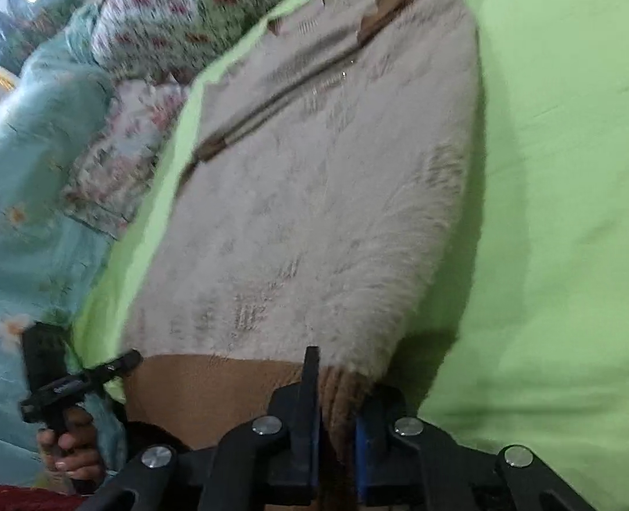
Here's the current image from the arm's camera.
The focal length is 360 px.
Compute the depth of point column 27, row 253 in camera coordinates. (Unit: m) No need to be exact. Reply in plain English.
Looking through the camera, point column 27, row 253 is about 0.63 metres away.
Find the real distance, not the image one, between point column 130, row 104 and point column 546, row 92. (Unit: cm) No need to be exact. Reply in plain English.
The Euclidean distance from point column 130, row 104 to point column 546, row 92 measures 91 centimetres.
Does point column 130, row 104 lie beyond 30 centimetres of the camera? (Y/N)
Y
